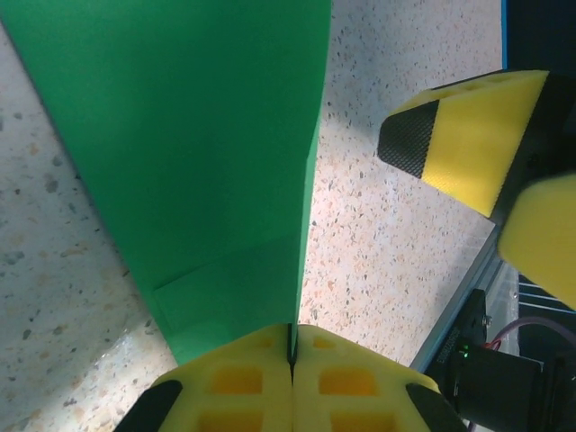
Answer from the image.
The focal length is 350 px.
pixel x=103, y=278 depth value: 0.095m
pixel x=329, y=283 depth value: 0.175m
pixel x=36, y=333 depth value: 0.084m
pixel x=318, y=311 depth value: 0.169m
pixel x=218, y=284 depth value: 0.112m
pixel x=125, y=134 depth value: 0.092m
